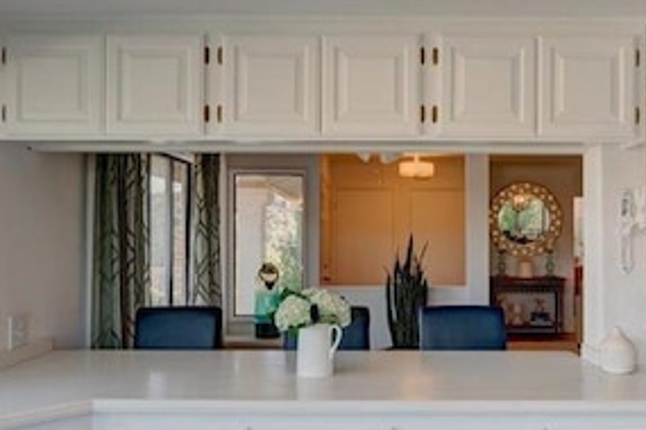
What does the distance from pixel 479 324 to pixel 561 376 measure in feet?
2.81

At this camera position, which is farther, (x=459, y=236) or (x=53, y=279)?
(x=459, y=236)

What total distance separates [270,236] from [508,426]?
629cm

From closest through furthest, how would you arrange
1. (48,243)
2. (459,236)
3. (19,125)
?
1. (19,125)
2. (48,243)
3. (459,236)

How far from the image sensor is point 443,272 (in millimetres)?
9169

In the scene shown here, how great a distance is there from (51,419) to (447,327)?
180 cm

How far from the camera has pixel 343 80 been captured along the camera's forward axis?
294 centimetres

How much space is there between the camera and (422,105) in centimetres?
292

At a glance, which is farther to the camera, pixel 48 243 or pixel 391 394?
pixel 48 243

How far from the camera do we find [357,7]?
2.83 metres

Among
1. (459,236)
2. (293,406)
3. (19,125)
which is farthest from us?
(459,236)

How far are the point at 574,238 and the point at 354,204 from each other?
10.9 ft

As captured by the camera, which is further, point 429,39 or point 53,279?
point 53,279

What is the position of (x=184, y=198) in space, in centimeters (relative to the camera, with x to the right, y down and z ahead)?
(-105, -14, 657)

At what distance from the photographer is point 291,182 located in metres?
8.74

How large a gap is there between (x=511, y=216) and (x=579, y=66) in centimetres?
809

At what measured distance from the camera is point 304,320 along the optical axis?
305cm

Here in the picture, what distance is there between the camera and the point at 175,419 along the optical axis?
271cm

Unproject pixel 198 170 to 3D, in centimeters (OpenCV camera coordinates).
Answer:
(-100, -37, 690)

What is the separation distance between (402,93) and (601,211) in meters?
0.94

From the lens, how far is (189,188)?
21.9ft

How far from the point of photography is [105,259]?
4.10 m

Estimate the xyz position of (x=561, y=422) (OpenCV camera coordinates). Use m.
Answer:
(0.75, 0.65, 2.55)
